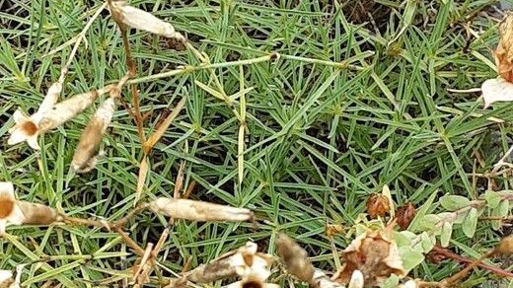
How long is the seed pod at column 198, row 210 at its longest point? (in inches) 1.0 in.
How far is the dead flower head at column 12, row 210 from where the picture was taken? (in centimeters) 28.6 cm.
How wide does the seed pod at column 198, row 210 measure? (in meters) 0.005 m.
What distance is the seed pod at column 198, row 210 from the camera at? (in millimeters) 299 mm.
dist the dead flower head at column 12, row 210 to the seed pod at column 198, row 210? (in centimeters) 4.5 cm.
